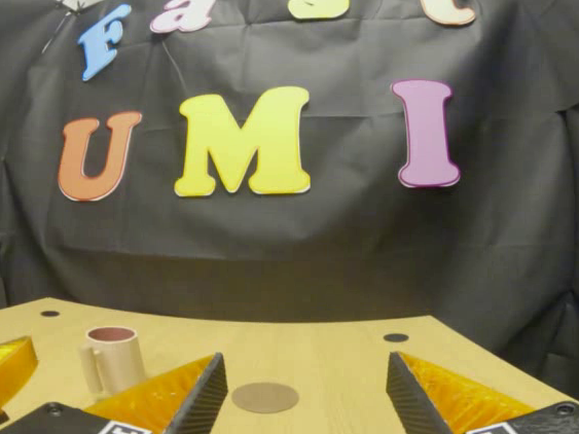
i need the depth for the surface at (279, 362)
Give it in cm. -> About 52.0 centimetres from the camera.
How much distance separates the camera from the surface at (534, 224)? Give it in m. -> About 0.682 metres.
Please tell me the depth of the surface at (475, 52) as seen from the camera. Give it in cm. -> I'd say 73.9 centimetres.
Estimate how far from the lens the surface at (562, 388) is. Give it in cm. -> Estimated at 57.2 centimetres.
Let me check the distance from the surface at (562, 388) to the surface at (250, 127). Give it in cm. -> That's roughly 124.6 centimetres.
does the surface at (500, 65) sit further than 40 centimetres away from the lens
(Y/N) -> Y
